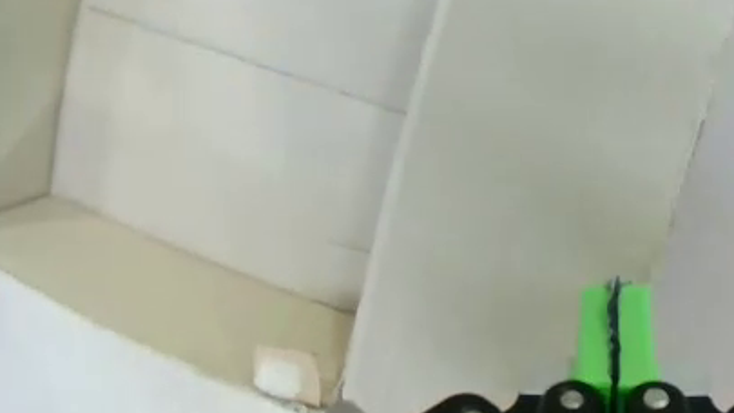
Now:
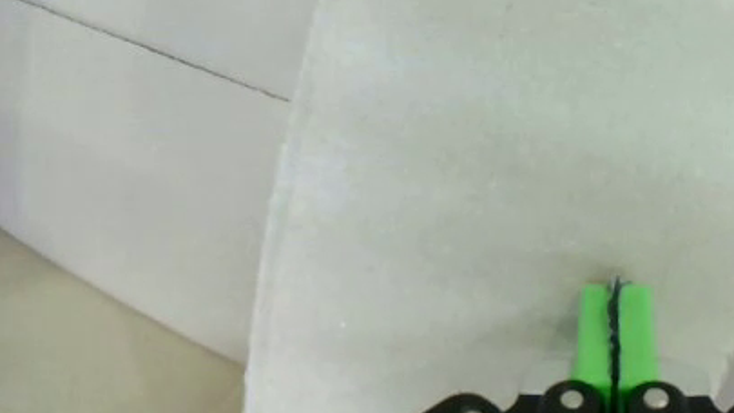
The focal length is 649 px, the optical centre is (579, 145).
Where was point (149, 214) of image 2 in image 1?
[235, 185]
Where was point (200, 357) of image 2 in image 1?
[276, 294]
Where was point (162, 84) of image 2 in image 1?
[251, 86]
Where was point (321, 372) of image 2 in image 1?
[427, 255]
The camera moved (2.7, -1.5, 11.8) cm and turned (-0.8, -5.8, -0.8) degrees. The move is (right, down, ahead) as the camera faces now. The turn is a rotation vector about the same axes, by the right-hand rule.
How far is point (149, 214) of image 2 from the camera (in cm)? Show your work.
In image 1: (235, 185)
Lens distortion: too large to triangulate
Depth ≈ 24.5 cm
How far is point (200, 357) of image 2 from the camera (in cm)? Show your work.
In image 1: (276, 294)
Lens distortion: too large to triangulate
Depth ≈ 24.5 cm
